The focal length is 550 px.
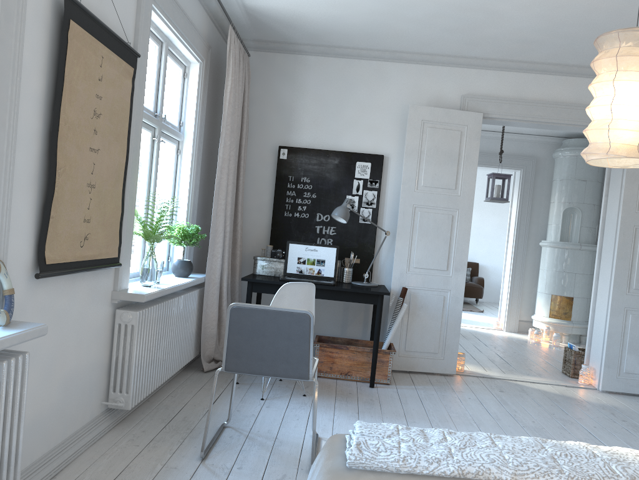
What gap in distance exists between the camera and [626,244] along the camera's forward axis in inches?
190

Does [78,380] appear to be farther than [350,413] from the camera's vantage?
No

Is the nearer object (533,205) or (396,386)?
(396,386)

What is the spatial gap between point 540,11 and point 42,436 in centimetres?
391

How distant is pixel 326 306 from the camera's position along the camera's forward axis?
5064mm

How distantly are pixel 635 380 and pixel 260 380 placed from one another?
3.29m

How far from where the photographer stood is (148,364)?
10.7ft

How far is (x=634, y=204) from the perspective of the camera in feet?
15.8

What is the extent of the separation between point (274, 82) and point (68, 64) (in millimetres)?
2964

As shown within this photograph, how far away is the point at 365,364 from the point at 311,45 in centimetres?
281

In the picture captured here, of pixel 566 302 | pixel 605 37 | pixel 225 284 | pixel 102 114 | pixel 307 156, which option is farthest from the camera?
pixel 566 302

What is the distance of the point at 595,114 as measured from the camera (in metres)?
2.36

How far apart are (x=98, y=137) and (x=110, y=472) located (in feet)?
5.03

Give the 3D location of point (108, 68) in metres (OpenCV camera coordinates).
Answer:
(-0.99, -0.85, 2.59)

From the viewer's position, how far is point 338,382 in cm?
440

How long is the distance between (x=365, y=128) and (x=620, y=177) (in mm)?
2304

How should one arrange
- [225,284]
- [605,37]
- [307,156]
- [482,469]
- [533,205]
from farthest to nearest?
[533,205] → [307,156] → [225,284] → [605,37] → [482,469]

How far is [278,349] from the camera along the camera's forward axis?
2.72m

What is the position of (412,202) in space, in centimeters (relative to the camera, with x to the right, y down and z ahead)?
(81, -42, 484)

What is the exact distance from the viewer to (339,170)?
497 cm

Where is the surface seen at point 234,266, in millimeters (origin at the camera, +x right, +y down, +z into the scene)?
(-728, 141, 4763)

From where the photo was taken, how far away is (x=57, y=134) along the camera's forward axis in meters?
2.22

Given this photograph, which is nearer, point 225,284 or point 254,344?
point 254,344
